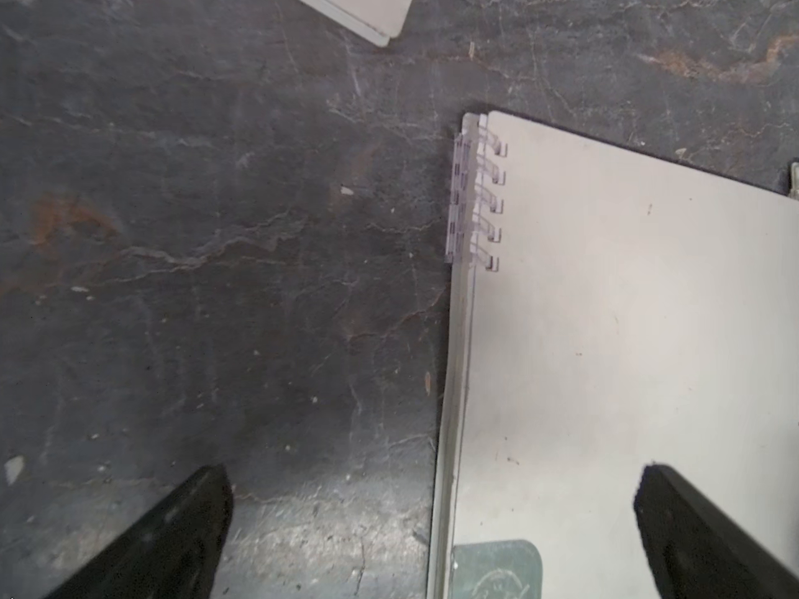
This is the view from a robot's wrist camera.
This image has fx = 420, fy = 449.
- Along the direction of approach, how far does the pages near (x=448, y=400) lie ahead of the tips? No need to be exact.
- 2 in or so.
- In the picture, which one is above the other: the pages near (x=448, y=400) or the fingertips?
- In the picture, the pages near (x=448, y=400) is above the fingertips.
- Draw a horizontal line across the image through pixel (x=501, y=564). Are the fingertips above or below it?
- The fingertips appear above pixel (x=501, y=564) in the image.
